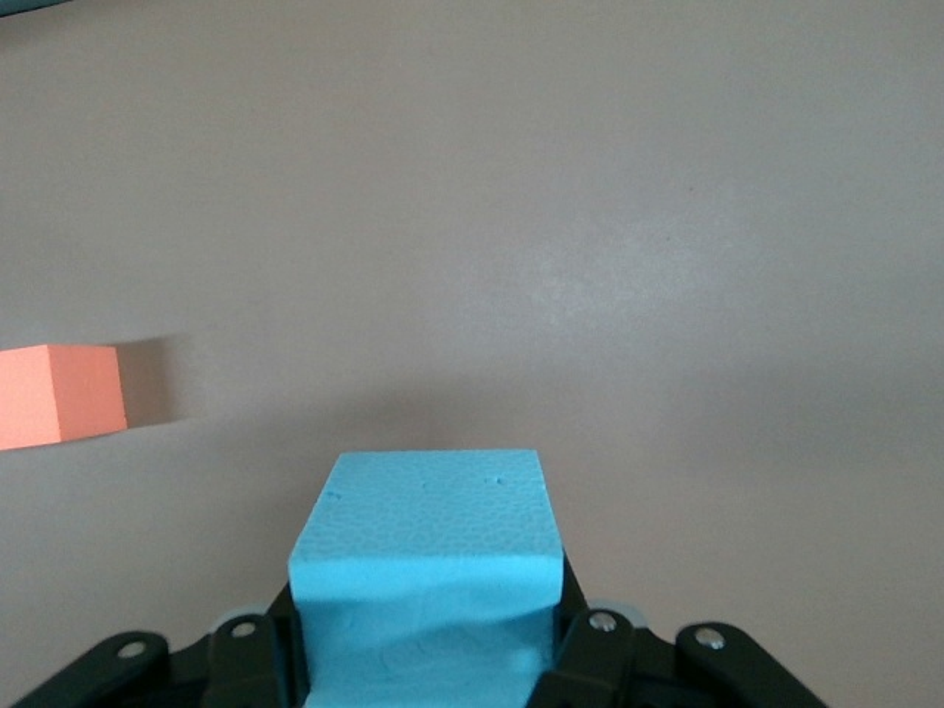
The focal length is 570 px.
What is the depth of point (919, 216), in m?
0.374
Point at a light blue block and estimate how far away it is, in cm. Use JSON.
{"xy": [428, 559], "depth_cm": 11.6}
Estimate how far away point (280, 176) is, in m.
0.392
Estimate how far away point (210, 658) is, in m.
0.103
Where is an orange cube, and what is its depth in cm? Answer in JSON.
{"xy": [61, 390], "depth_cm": 34.5}
